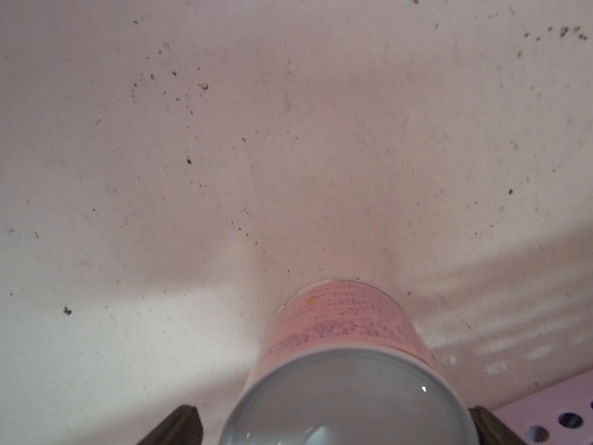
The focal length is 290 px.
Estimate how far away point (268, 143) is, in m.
0.125
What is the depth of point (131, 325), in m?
0.140
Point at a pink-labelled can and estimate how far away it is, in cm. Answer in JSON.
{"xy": [349, 441], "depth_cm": 8.3}
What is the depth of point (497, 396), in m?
0.147
